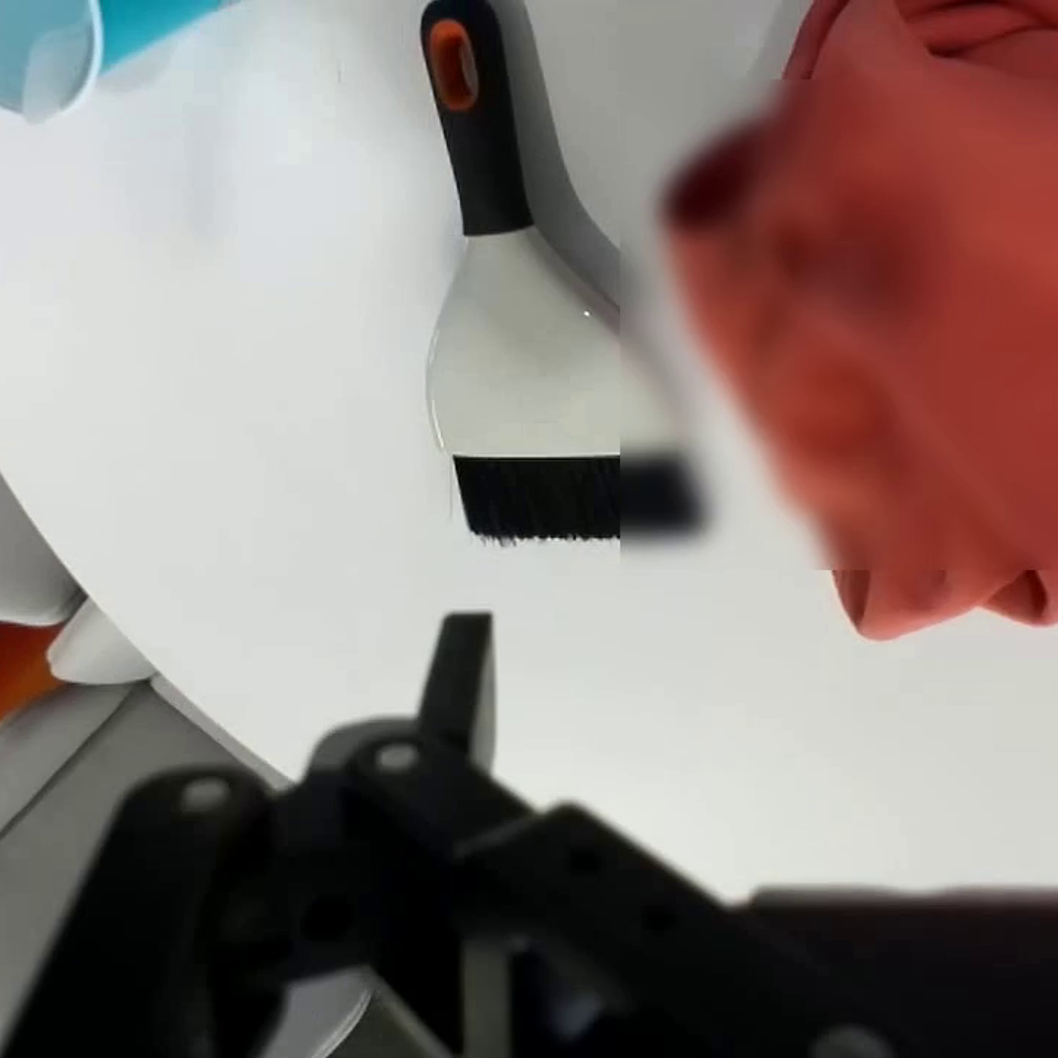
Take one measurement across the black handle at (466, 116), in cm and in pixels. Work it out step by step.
Physical span ≈ 3.4 cm
Endpoints: (441, 122), (513, 107)
Span in the image = √((513 - 441)² + (122 - 107)²) = 74 px
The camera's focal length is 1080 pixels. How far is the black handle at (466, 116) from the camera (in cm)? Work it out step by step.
Distance from the camera = focal length × physical span / span in the image = 1080 × 3.4 / 74 = 49.6 cm
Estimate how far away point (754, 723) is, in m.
0.70
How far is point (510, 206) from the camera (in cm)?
51.5
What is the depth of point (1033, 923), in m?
0.09
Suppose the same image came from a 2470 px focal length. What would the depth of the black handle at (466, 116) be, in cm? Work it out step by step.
Distance from the camera = focal length × physical span / span in the image = 2470 × 3.4 / 74 = 113.5 cm
